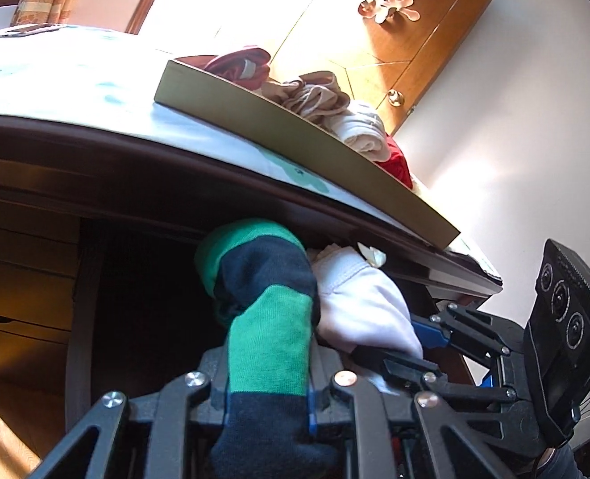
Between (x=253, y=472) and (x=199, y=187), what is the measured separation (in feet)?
0.388

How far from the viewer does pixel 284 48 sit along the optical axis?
1.181 metres

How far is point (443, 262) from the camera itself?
274 mm

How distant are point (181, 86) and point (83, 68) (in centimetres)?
9.8

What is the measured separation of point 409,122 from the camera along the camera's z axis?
3.274 ft

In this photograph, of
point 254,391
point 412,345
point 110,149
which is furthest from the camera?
point 412,345

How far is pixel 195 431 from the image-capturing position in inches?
2.41

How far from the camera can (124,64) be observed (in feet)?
0.584

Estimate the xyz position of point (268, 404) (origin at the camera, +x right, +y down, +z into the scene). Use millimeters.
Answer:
(-7, 47, 67)

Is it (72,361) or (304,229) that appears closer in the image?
(72,361)

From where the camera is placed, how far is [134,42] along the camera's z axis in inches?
12.17

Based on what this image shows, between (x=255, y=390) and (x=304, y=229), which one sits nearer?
(x=255, y=390)

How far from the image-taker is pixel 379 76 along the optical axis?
3.155ft

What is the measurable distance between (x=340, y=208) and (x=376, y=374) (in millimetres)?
103

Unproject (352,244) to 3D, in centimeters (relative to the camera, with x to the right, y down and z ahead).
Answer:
(4.0, 0.3, 19.0)

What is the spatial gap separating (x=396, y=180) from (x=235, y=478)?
20.8cm

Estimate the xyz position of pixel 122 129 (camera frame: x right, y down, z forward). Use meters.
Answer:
(-0.074, -0.050, 0.096)

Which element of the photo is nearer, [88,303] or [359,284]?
[88,303]

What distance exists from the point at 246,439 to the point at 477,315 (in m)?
0.189

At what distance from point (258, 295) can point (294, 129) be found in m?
0.117

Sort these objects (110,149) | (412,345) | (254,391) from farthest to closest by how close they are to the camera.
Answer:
(412,345)
(110,149)
(254,391)

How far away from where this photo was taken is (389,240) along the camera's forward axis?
0.666ft

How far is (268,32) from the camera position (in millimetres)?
1236
